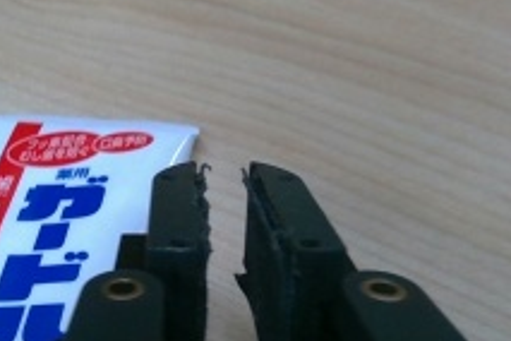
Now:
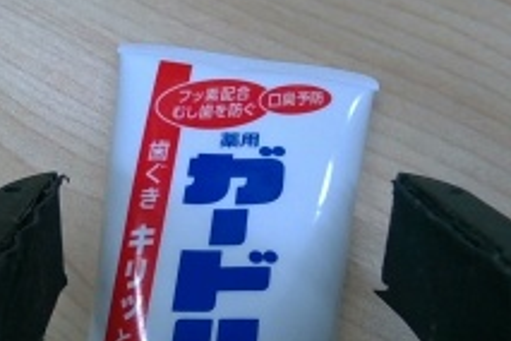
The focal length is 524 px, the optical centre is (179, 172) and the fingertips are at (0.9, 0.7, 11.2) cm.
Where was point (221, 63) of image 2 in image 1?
[70, 122]
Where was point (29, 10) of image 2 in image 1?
out of view
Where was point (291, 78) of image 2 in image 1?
[123, 127]
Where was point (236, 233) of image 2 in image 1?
[57, 240]
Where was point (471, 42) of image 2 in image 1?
[280, 97]
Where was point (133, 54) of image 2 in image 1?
out of view
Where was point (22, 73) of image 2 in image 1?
out of view
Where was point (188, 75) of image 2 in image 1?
[38, 130]
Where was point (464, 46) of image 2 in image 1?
[274, 101]
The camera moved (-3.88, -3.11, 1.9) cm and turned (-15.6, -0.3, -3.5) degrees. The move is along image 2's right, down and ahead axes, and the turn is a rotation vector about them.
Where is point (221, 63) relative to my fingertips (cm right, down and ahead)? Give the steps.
Match in image 1: (70, 122)
Lens distortion: small
With the camera's turn undone = (70, 122) rotated by (15.6, 0.3, 3.5) degrees = (74, -37)
Shift in x = 74 - 221 = -147 px
Pixels from centre = 74 - 179 = -105 px
Depth = (focal length · move right - pixels from centre · move ahead) / shift = (524 · (-3.88) - (-105) · 1.9) / (-147) = (-2033.12 - (-199.5)) / (-147) = -1833.62 / (-147) = 12.5 cm
Right of the camera = (x - centre x) · depth / focal length = (221 - 179) · 12.5 / 524 = 1.0 cm
Down from the camera = (y - centre y) · depth / focal length = (63 - 172) · 12.5 / 524 = -2.6 cm
Offset = (right, down, depth) - fingertips = (1.0, -2.6, 12.5) - (0.9, 0.7, 11.2) = (0.1, -3.3, 1.3) cm
Between the fingers? no
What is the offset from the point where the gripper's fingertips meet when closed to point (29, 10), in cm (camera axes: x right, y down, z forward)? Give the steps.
Match in image 1: out of view, so can't triangulate
Depth ≈ 13.9 cm
Right of the camera = (x - centre x) · depth / focal length = (29 - 179) · 13.9 / 524 = -4.0 cm
Down from the camera = (y - centre y) · depth / focal length = (10 - 172) · 13.9 / 524 = -4.3 cm
Offset = (right, down, depth) - fingertips = (-4.0, -4.3, 13.9) - (0.9, 0.7, 11.2) = (-4.9, -5.0, 2.7) cm
Between the fingers? no
